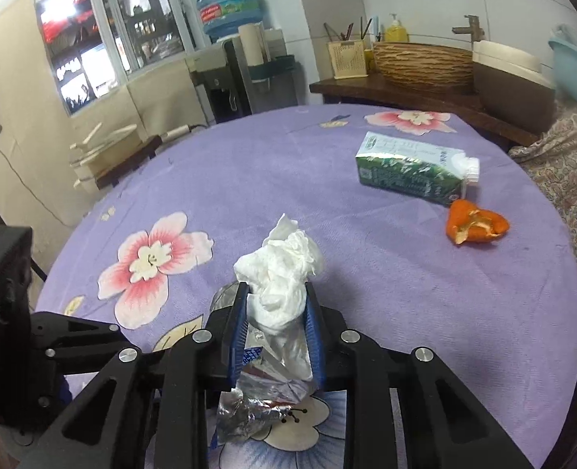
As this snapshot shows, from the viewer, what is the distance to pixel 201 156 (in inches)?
16.01

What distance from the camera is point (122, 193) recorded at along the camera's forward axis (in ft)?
1.36

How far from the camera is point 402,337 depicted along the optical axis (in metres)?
0.15

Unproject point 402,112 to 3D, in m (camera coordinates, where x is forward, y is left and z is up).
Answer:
(0.364, -0.203, 0.212)

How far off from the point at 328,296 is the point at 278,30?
1.06 metres

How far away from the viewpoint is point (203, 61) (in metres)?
0.82

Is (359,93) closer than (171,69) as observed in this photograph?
Yes

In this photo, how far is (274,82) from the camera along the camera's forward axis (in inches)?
33.49

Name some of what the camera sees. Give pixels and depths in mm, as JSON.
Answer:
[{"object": "crumpled white tissue", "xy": [283, 265], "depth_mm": 115}]

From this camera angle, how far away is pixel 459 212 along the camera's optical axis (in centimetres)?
18.5

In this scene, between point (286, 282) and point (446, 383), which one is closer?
point (446, 383)

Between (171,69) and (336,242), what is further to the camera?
(171,69)

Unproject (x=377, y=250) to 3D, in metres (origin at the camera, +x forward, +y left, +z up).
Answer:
(0.204, -0.077, -0.014)

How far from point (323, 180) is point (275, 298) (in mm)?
209

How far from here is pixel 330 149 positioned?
32.1 centimetres

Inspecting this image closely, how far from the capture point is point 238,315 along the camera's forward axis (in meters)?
0.09

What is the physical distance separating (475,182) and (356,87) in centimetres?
64.8

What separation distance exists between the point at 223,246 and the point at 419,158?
0.704 feet
